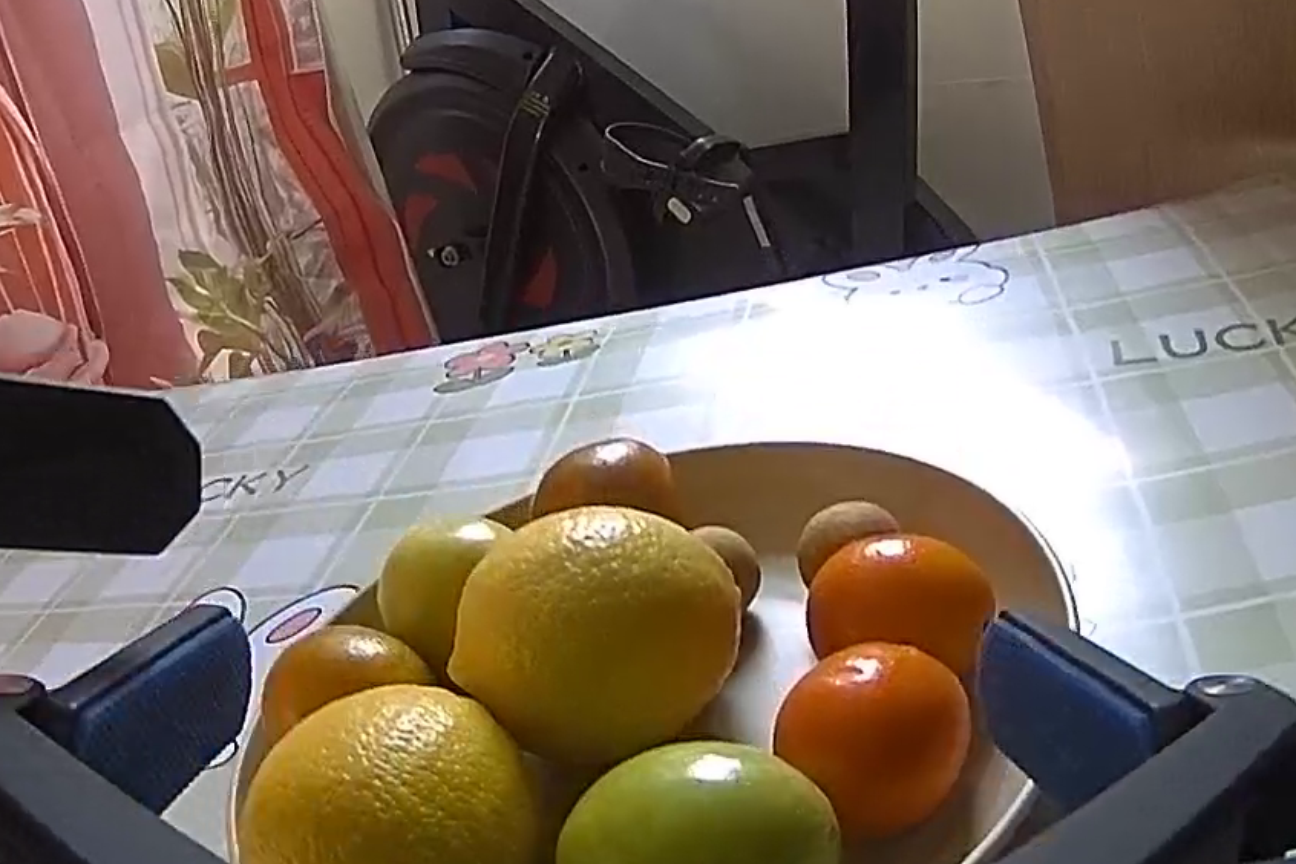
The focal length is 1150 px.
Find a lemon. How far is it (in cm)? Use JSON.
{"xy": [595, 634], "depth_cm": 22.3}
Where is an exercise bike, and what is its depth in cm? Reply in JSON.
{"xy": [552, 184], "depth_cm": 126.2}
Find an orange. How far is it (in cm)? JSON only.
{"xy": [875, 725], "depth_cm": 19.6}
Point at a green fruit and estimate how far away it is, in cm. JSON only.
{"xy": [688, 835], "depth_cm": 17.2}
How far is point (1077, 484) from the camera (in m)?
0.296
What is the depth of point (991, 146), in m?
1.234
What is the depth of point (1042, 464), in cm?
30.9
